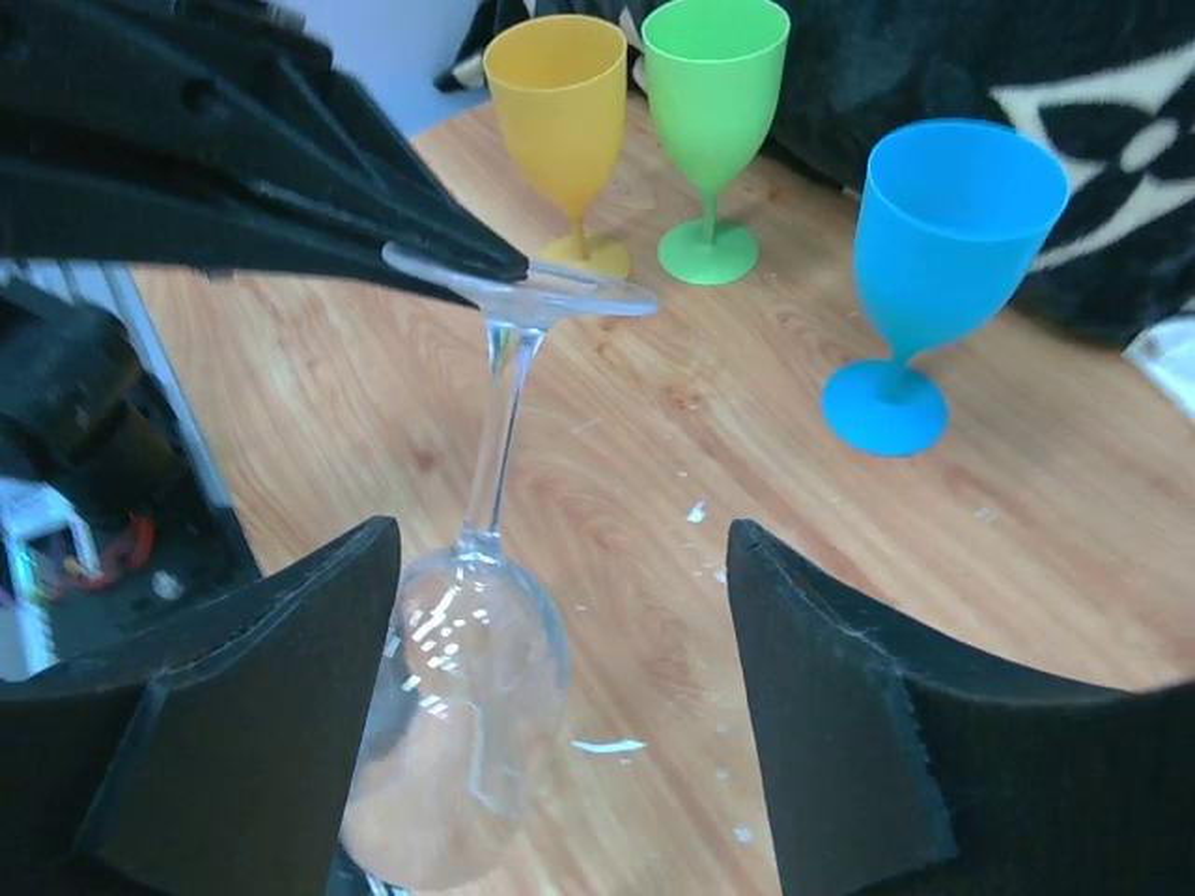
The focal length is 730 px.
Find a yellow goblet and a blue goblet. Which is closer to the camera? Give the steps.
Yellow goblet: at (553, 66), depth: about 45.5 cm
Blue goblet: at (964, 196), depth: about 35.6 cm
Depths: 35.6 < 45.5
Answer: blue goblet
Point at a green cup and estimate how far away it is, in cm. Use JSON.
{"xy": [723, 116], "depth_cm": 41.8}
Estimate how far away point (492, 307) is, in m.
0.179
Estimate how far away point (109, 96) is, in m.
0.137
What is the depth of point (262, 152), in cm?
15.5
